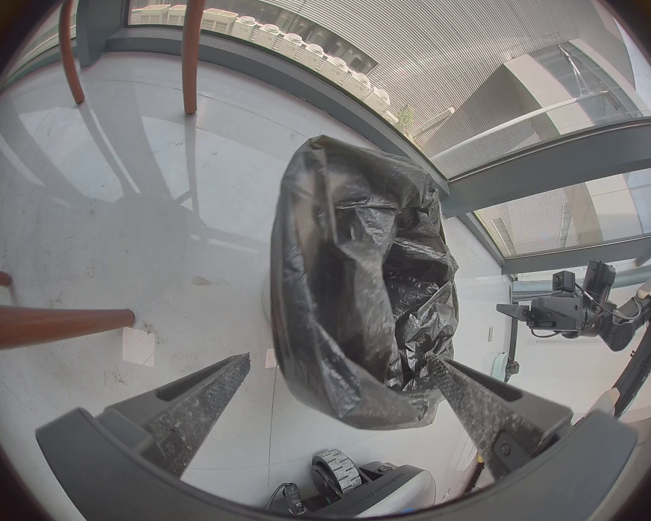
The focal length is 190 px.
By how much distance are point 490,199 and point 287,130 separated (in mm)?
772

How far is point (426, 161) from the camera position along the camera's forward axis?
661mm

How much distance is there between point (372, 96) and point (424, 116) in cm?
18.5

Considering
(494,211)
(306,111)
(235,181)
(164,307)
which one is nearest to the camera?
(164,307)

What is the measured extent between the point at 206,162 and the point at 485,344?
5.757 ft

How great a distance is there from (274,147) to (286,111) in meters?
0.14

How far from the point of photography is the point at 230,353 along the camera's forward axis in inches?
11.16

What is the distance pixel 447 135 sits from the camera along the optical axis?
0.53 metres

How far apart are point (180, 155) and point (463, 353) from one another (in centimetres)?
129.3

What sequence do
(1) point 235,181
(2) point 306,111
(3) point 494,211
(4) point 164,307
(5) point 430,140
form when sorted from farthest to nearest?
(3) point 494,211 → (5) point 430,140 → (2) point 306,111 → (1) point 235,181 → (4) point 164,307

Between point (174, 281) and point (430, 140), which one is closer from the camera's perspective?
point (174, 281)

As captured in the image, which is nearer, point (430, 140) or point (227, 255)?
point (227, 255)

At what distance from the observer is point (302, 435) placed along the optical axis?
314 mm

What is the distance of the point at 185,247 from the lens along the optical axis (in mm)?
269

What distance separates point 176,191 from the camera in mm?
265

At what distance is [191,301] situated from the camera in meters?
0.27

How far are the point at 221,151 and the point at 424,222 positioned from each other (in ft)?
1.24

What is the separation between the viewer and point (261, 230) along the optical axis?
13.44 inches

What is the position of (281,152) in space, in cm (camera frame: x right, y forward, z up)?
(-9.9, 38.0, 23.9)

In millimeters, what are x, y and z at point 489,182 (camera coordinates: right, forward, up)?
(662, 571, 326)

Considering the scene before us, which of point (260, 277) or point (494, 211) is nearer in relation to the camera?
point (260, 277)

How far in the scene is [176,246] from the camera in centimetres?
26.1

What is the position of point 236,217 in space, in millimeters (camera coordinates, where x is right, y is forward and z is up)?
(-161, 319, 78)
